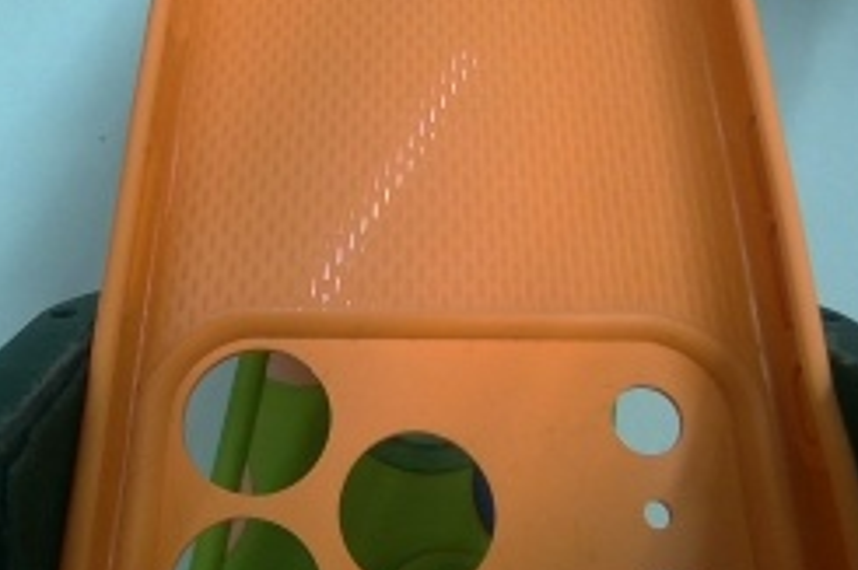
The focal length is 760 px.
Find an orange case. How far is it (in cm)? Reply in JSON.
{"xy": [446, 180], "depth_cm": 8.6}
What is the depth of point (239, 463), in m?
0.144
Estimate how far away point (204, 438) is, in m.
0.157
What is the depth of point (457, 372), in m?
0.077
